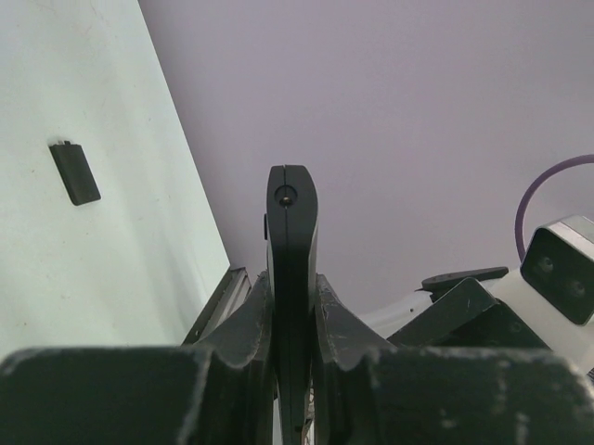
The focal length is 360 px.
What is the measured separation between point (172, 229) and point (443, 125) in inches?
21.51

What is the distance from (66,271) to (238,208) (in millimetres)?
488

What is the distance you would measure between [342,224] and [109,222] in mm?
493

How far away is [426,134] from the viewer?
721mm

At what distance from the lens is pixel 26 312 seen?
9.83 inches

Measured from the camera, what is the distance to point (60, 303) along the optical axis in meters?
0.282

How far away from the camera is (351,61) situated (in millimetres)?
695

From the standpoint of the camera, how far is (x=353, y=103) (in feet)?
2.341

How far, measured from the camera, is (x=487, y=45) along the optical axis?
67.8 cm

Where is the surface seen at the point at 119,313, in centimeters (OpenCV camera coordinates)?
(-17.6, 8.6, 35.1)

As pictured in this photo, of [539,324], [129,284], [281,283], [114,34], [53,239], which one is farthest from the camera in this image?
[114,34]

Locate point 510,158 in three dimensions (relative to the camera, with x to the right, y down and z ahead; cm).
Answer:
(42.3, -13.4, 72.6)

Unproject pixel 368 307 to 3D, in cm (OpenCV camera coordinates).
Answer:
(15.3, 18.5, 81.7)

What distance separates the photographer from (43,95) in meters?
0.324

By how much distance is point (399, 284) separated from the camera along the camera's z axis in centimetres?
80.2

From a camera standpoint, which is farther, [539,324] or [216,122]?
[216,122]

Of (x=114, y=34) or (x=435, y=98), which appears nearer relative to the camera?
(x=114, y=34)

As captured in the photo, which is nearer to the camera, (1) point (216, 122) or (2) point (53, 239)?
(2) point (53, 239)

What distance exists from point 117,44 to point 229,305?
446 mm

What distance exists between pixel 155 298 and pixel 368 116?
0.520 metres

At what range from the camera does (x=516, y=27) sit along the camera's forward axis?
26.33 inches

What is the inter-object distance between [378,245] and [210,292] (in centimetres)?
37.3

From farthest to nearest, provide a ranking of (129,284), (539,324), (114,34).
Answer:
(114,34) > (129,284) > (539,324)
